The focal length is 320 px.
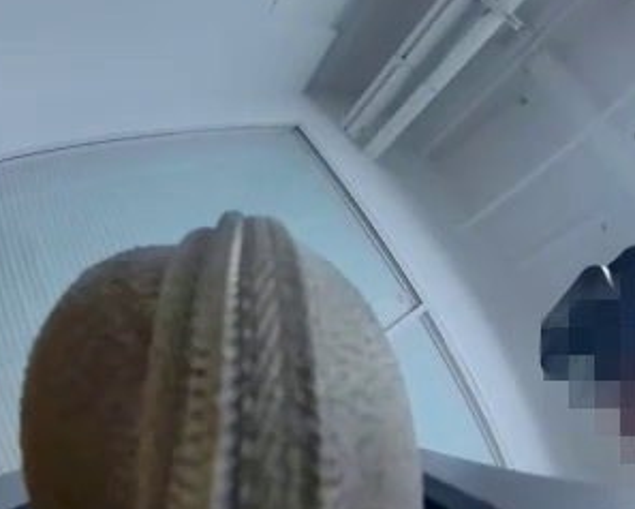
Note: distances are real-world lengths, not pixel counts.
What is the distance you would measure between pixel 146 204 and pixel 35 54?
0.654m

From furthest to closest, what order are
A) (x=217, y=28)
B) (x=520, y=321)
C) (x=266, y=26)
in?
1. (x=520, y=321)
2. (x=266, y=26)
3. (x=217, y=28)

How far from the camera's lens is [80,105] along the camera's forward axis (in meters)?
0.968

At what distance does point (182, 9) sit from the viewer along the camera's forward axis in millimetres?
1007

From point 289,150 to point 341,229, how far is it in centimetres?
47.3

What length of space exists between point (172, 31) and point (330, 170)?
0.954 m

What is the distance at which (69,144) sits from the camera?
34.97 inches

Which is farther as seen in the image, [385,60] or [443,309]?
[385,60]

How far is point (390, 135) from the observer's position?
1816 mm

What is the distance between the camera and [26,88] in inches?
29.75

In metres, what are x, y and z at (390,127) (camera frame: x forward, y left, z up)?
(1.781, -0.414, 0.699)

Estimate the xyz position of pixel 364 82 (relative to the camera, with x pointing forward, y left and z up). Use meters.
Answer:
(2.307, -0.379, 1.260)

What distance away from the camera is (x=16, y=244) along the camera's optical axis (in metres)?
0.653

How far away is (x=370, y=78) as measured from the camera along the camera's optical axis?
2.314 metres

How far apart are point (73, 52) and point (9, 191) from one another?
1.765 feet

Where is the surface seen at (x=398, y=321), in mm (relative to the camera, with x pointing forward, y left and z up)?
(1351, -345, -276)

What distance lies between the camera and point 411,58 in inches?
61.69

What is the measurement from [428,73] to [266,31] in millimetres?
823

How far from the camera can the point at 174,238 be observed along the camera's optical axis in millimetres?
960

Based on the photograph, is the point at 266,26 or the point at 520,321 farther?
the point at 520,321

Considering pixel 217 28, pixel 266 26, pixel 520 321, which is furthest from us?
pixel 520 321

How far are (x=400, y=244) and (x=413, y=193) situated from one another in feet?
1.789

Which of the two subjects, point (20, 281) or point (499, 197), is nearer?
point (20, 281)
